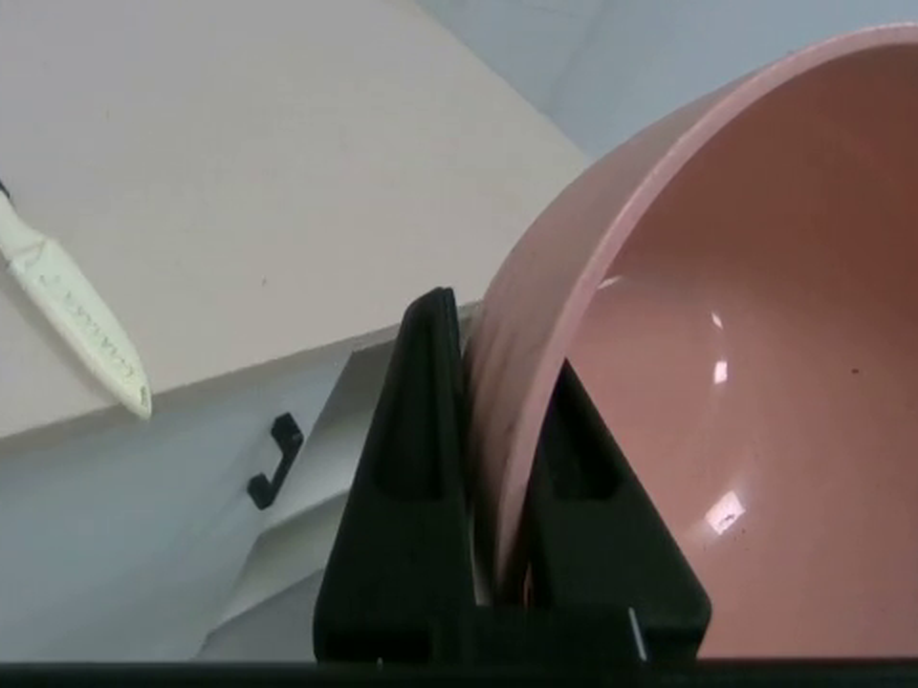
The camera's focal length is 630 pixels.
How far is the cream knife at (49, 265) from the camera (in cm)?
30.4
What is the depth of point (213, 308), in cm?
34.7
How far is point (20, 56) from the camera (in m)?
0.443
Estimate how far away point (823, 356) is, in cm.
16.2
